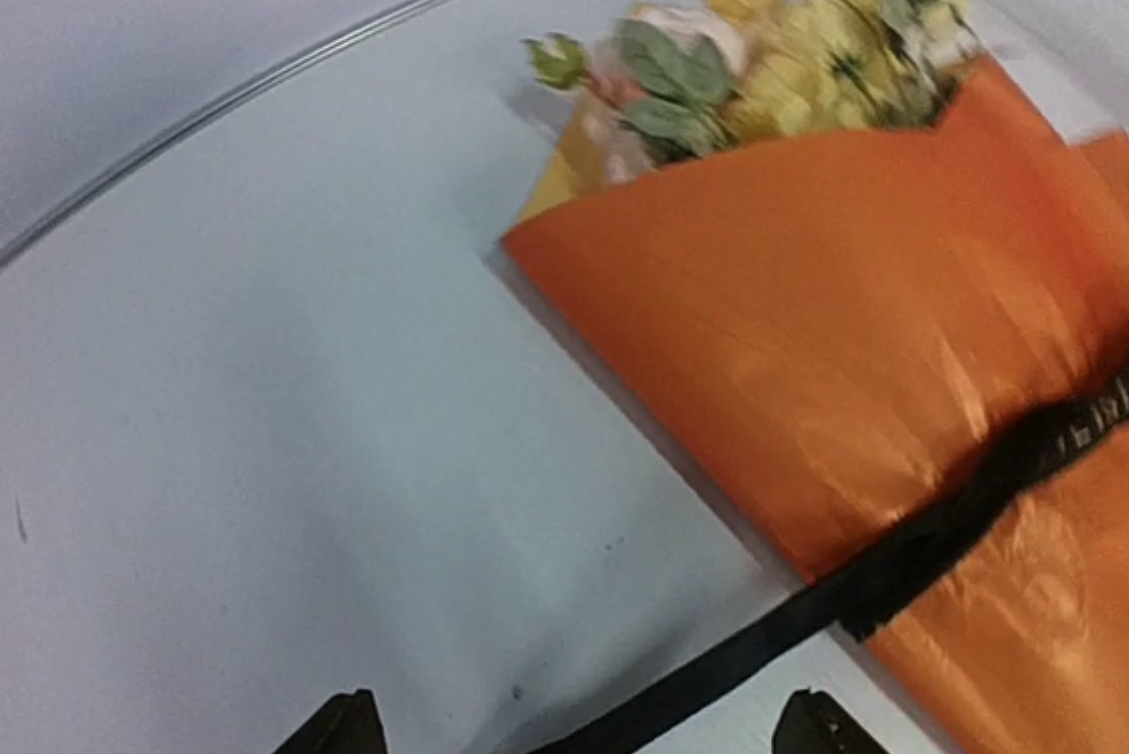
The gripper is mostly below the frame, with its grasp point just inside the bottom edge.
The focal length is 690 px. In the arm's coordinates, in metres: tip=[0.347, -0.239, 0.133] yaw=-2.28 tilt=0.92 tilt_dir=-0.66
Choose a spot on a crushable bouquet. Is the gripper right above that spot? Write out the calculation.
Crushable bouquet: pixel (909, 314)
Spot straight below the gripper: (615, 714)
Gap right in the image: about 0.097 m
Gap up in the image: about 0.113 m
Image right, in the arm's axes = (cos(yaw), sin(yaw)) = (cos(-2.28), sin(-2.28)) = (-0.651, -0.759)
Image up, in the arm's axes = (-sin(yaw), cos(yaw)) = (0.759, -0.651)
Move = gap right * image right + gap up * image up = 0.097 * (-0.651, -0.759) + 0.113 * (0.759, -0.651) = (0.023, -0.147) m
New position = tip + move = (0.347, -0.239) + (0.023, -0.147) = (0.370, -0.386) m
Distance to move = sqrt(0.023^2 + (-0.147)^2) = 0.149 m
Lined up (within 0.02 m)? 0.149 >= 0.02, so no
